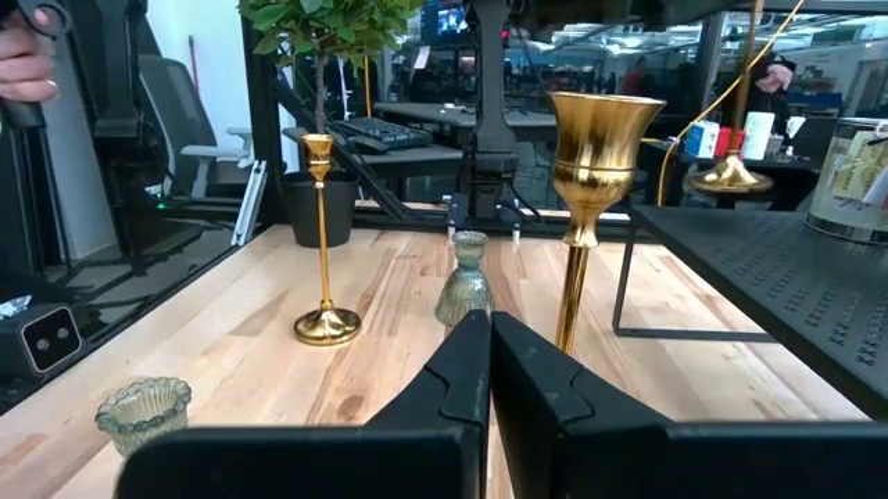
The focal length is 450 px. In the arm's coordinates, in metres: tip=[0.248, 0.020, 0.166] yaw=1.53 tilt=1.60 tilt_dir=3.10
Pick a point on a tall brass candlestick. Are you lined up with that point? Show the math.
Tall brass candlestick: pixel (328, 326)
Where the gripper would land if lowered vertically: below the image
Gap right in the image: about -0.132 m
Gap up in the image: about 0.304 m
Image right, in the arm's axes = (cos(yaw), sin(yaw)) = (cos(1.53), sin(1.53)) = (0.041, 0.999)
Image up, in the arm's axes = (-sin(yaw), cos(yaw)) = (-0.999, 0.041)
Move = gap right * image right + gap up * image up = -0.132 * (0.041, 0.999) + 0.304 * (-0.999, 0.041) = (-0.309, -0.119) m
Goal = tip + move = (0.248, 0.020) + (-0.309, -0.119) = (-0.061, -0.099) m
Distance to move = sqrt((-0.309)^2 + (-0.119)^2) = 0.331 m
Lined up (within 0.02 m)? 0.331 >= 0.02, so no
